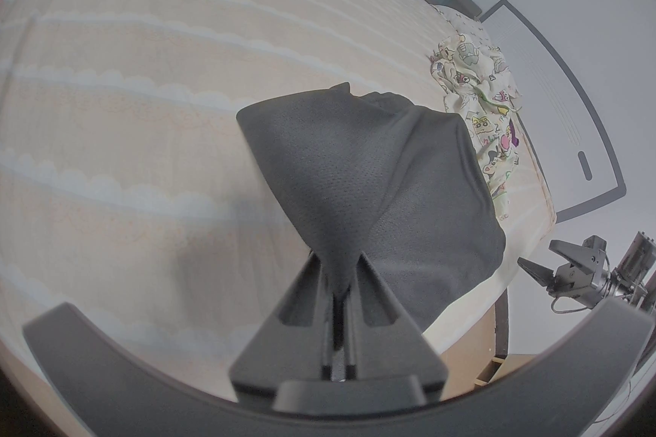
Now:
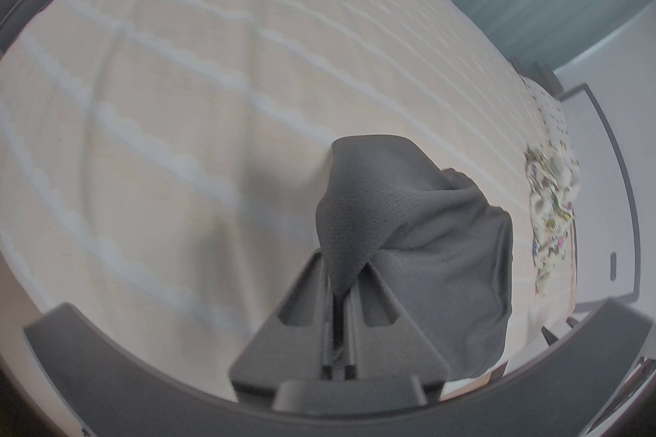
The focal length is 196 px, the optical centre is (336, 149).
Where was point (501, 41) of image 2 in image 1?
out of view
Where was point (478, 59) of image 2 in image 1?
out of view
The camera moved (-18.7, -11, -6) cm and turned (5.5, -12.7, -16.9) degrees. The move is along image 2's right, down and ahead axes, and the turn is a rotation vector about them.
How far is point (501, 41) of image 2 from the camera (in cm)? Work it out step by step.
In image 1: out of view, so can't triangulate
Depth ≈ 112.2 cm
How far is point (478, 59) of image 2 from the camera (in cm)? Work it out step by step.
In image 1: out of view, so can't triangulate
Depth ≈ 50.9 cm
